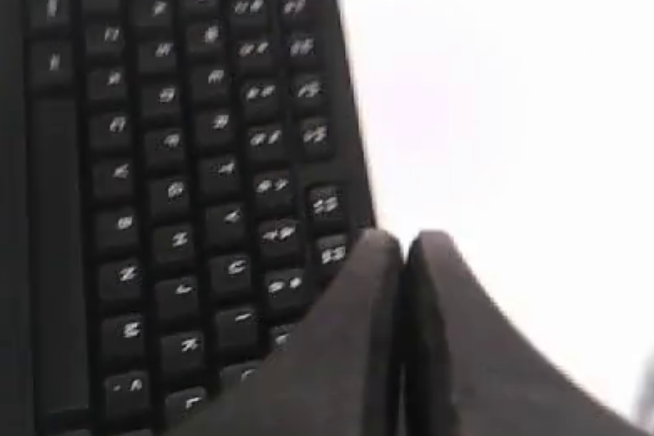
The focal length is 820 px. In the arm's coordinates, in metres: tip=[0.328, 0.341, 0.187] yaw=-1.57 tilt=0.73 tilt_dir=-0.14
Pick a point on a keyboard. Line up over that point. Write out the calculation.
Keyboard: at (144, 154)
Spot straight below the gripper: (314, 387)
Gap right in the picture ≈ -0.070 m
Gap up in the picture ≈ 0.082 m
Picture right, in the arm's axes = (cos(yaw), sin(yaw)) = (cos(-1.57), sin(-1.57)) = (0.001, -1.000)
Picture up, in the arm's axes = (-sin(yaw), cos(yaw)) = (1.000, 0.001)
Move = gap right × picture right + gap up × picture up = -0.070 × (0.001, -1.000) + 0.082 × (1.000, 0.001) = (0.082, 0.070) m
New position = tip + move = (0.328, 0.341) + (0.082, 0.070) = (0.410, 0.411) m
Length of the move = √(0.082² + 0.070²) = 0.108 m
Lined up to begin with (within 0.02 m)? 0.108 ≥ 0.02, so no
